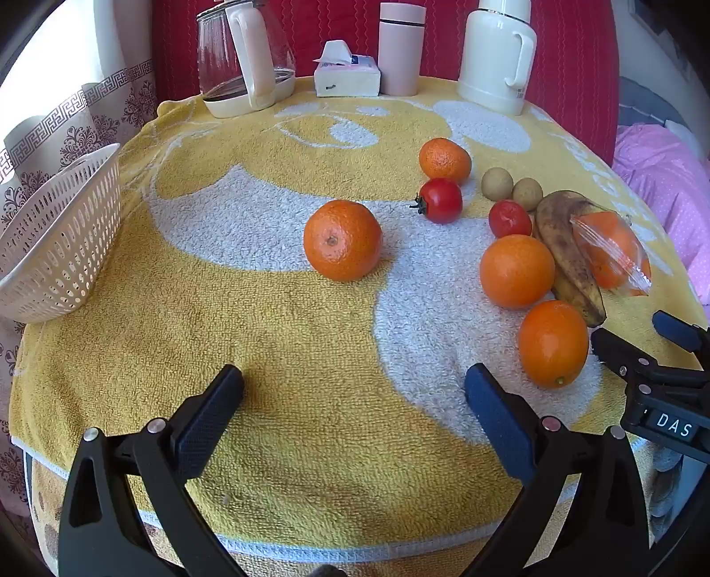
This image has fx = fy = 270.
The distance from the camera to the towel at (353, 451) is 9.1 centimeters.
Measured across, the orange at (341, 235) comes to 3.7 centimeters.
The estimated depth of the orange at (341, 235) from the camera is 11.9 centimeters.
